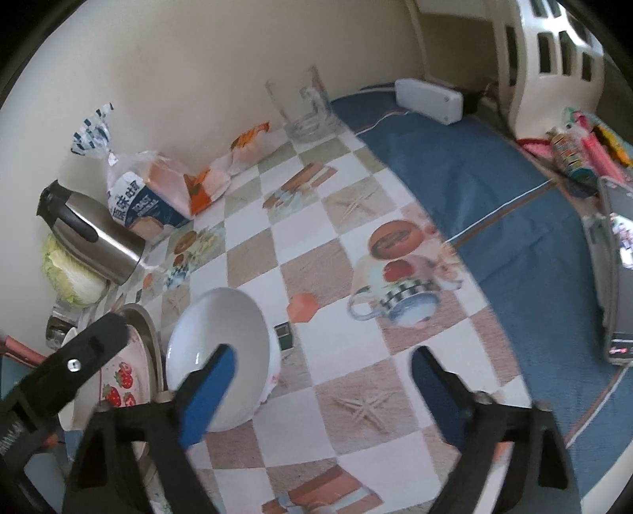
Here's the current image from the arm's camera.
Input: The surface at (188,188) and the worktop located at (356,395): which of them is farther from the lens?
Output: the surface at (188,188)
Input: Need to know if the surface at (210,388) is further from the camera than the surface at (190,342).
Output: nope
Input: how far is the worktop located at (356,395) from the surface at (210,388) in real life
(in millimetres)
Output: ~122 millimetres
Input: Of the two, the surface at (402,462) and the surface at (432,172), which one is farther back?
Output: the surface at (432,172)
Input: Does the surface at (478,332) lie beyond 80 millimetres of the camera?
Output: yep
